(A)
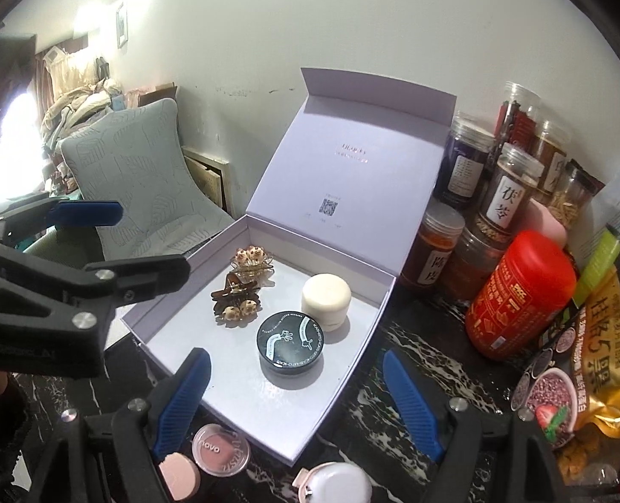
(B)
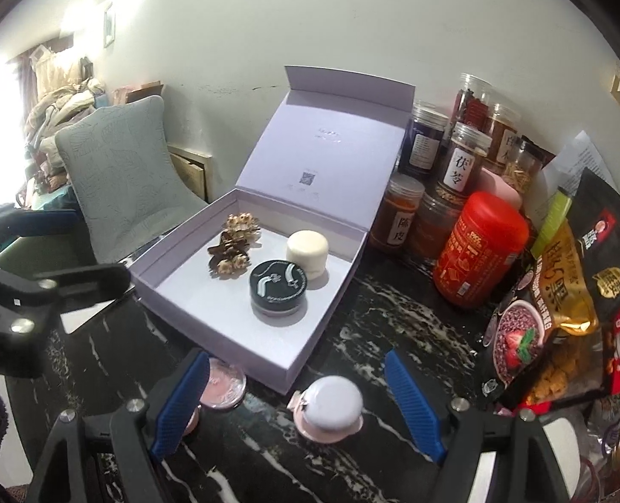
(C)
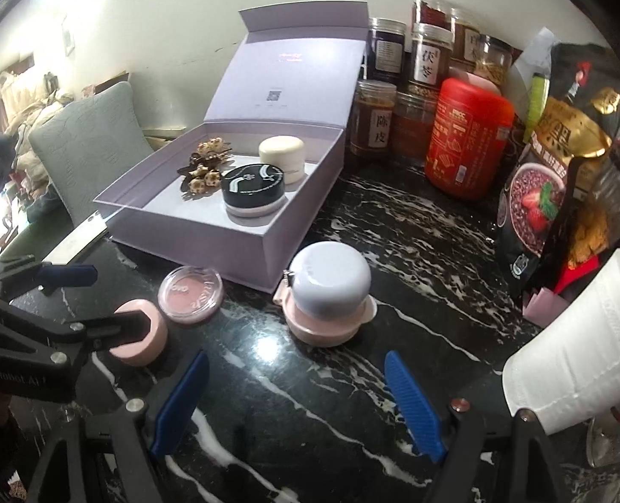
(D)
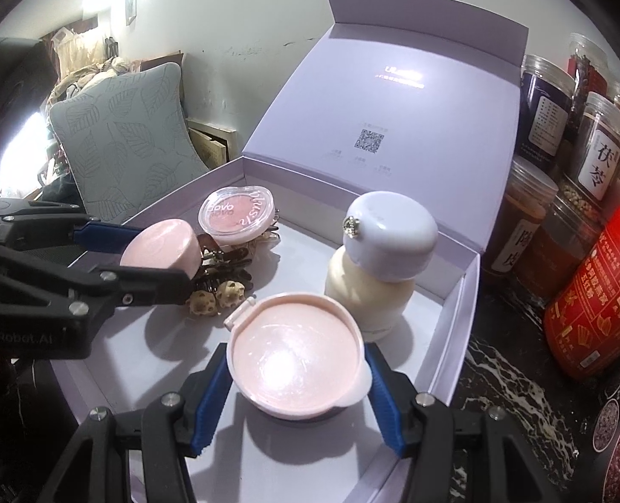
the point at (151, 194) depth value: 26.7 in
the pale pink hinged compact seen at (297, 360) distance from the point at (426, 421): 2.3 in
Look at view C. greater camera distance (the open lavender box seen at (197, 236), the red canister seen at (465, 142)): The red canister
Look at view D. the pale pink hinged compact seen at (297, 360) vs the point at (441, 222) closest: The pale pink hinged compact seen at (297, 360)
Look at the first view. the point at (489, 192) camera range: 10.6 in
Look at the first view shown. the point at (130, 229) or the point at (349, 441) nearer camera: The point at (349, 441)
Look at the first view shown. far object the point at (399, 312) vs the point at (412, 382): The point at (399, 312)
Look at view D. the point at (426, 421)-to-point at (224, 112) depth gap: 26.7 in
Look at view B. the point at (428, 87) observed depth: 15.1 in
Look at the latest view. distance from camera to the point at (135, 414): 2.4 in
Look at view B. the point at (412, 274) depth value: 15.3 in
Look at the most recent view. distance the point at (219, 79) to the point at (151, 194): 16.7 in
